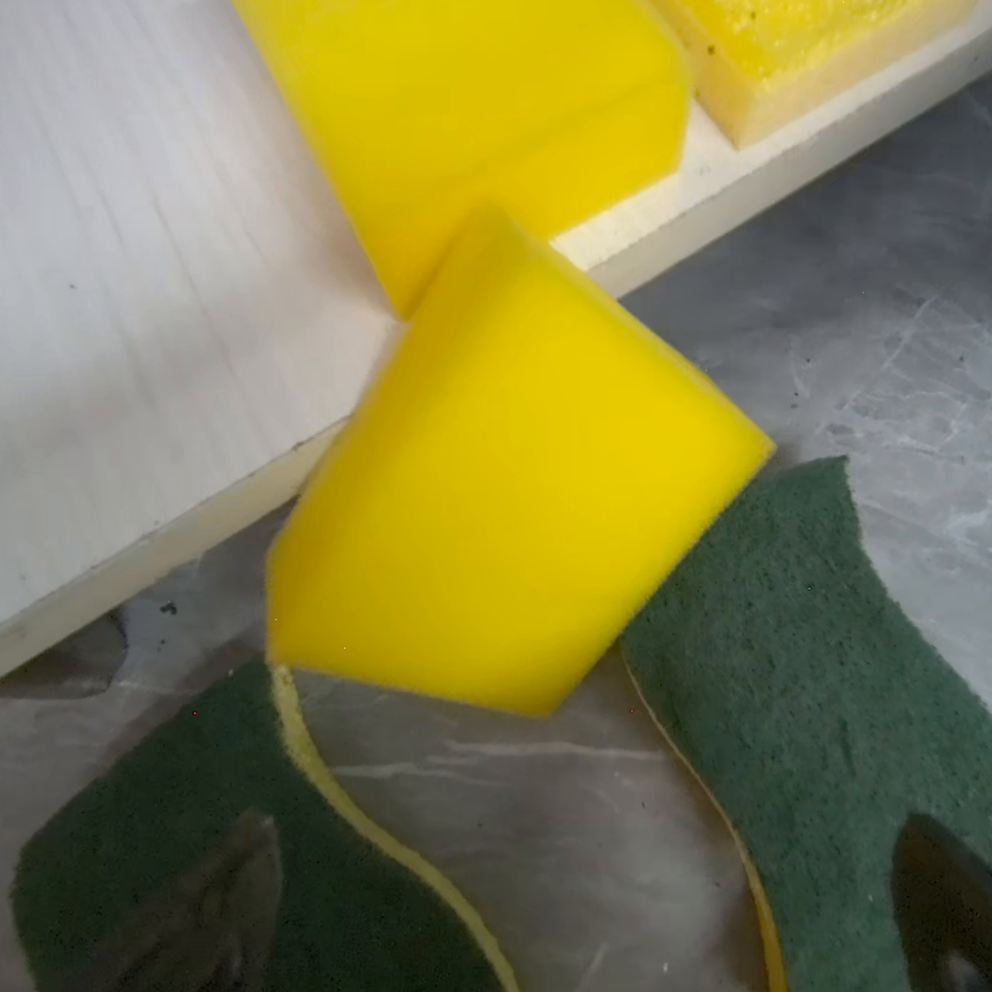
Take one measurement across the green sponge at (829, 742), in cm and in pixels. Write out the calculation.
True size ≈ 6.4 cm
Opposite edges: (714, 797), (963, 681)
Apparent size = √((963 - 714)² + (797 - 681)²) = 275 px
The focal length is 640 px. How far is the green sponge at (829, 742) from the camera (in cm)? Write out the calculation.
Depth = focal length × true size / apparent size = 640 × 6.4 / 275 = 14.9 cm
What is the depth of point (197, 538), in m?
0.13
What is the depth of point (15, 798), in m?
0.17
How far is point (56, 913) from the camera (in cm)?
14.3
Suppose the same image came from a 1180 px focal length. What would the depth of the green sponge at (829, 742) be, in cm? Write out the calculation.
Depth = focal length × true size / apparent size = 1180 × 6.4 / 275 = 27.5 cm
